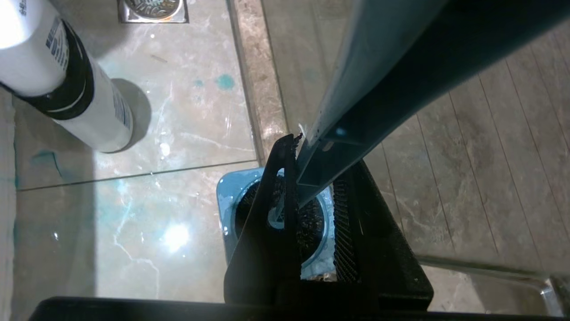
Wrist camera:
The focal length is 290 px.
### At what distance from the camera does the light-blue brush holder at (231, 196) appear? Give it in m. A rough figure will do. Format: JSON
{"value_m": 0.25}

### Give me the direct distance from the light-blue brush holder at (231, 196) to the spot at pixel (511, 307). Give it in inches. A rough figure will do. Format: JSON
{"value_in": 19}

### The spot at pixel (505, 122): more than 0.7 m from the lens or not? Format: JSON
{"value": false}

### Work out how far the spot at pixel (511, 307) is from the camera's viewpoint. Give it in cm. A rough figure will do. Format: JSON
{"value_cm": 45}

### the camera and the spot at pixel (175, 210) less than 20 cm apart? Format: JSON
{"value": false}

